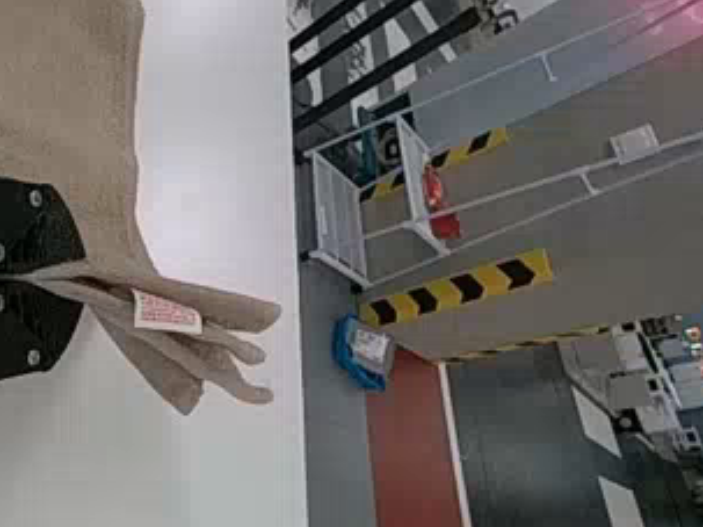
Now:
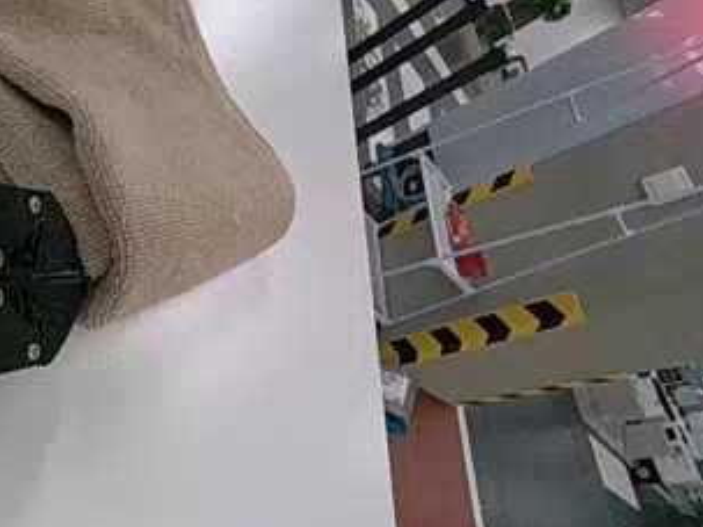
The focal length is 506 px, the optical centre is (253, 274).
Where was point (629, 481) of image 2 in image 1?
[612, 431]
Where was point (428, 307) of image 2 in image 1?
[406, 269]
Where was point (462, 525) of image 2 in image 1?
[442, 475]
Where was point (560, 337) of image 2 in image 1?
[532, 294]
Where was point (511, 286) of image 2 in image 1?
[483, 246]
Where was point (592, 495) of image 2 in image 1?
[574, 445]
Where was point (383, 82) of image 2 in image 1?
[367, 41]
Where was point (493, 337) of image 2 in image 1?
[467, 296]
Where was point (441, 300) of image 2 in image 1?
[419, 261]
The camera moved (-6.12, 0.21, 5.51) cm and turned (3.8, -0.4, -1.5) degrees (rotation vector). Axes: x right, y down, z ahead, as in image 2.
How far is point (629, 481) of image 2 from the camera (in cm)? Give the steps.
Same point in image 1: (612, 431)
Lens distortion: small
Without the rotation = (612, 431) rotated by (-3.8, 0.4, 1.5) degrees = (621, 479)
Parallax in x = 621 - 629 = -8 px, too small to triangulate
Estimated depth ~ 646.9 cm
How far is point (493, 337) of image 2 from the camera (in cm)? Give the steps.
Same point in image 1: (467, 296)
Lens distortion: small
Without the rotation = (467, 296) rotated by (-3.8, 0.4, 1.5) degrees = (471, 336)
Parallax in x = 471 - 493 = -22 px
Pixels from centre = 471 - 253 = 218 px
Depth = (focal length * move right - pixels from centre * move ahead) / parallax = (506 * (-6.12) - 218 * 5.51) / (-22) = (-3096.72 - 1201.18) / (-22) = -4297.9 / (-22) = 195.4 cm
